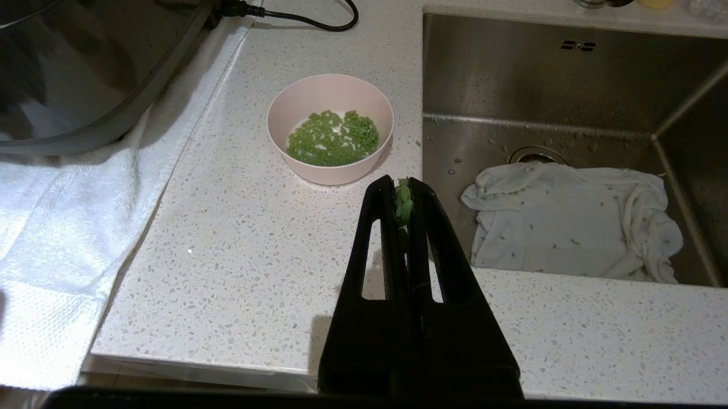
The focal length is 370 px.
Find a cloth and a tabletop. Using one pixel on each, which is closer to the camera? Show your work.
Cloth: at (574, 221), depth ≈ 55.1 cm
Tabletop: at (227, 273), depth ≈ 30.0 cm
Comparison: 30.0 < 55.1
Closer to the camera: tabletop
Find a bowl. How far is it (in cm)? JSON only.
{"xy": [330, 128], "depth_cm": 37.8}
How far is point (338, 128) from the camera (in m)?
0.379
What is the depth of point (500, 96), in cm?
60.7
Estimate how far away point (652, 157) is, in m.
0.628
